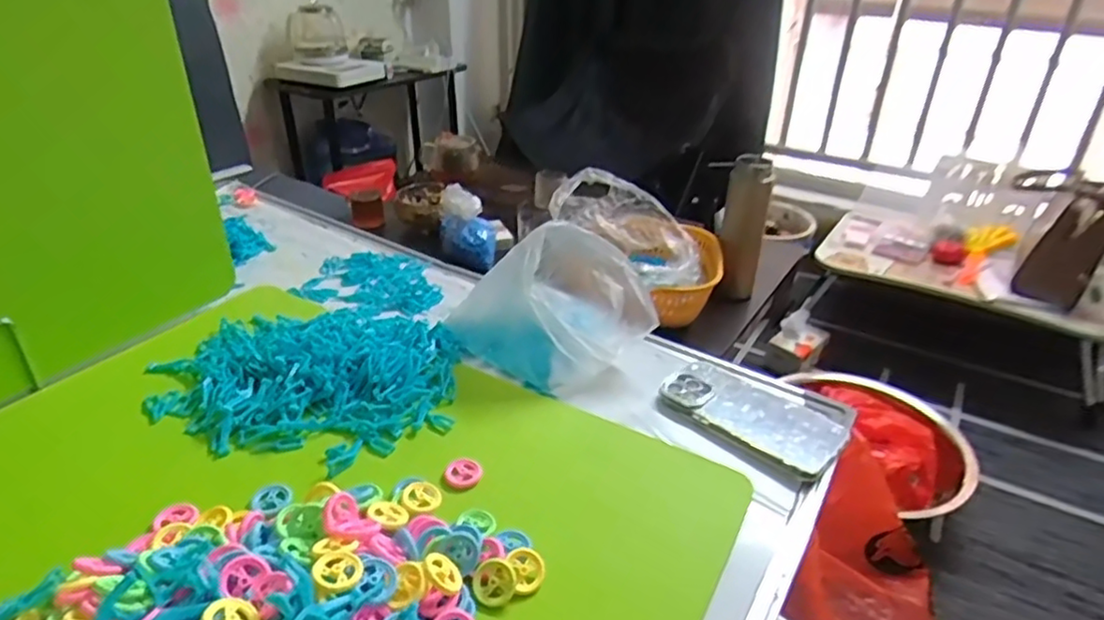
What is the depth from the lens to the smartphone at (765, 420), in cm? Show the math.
Edge pixels: (670, 374), (834, 456)
Real size across the view ≈ 17.5 cm
Size in the image = √((834 - 670)² + (456 - 374)²) = 183 px
Focal length ≈ 650 px
Depth = focal length × real size / size in the image = 650 × 17.5 / 183 = 62.2 cm
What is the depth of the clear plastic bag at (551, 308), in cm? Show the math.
Edge pixels: (485, 363), (619, 249)
Real size across the view ≈ 18.4 cm
Size in the image = √((619 - 485)² + (363 - 249)²) = 176 px
Depth = focal length × real size / size in the image = 650 × 18.4 / 176 = 68.0 cm
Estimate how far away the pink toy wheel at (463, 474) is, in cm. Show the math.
Edge pixels: (442, 474), (483, 474)
Real size across the view ≈ 3.4 cm
Size in the image = 483 - 442 = 41 px
Depth = focal length × real size / size in the image = 650 × 3.4 / 41 = 53.9 cm
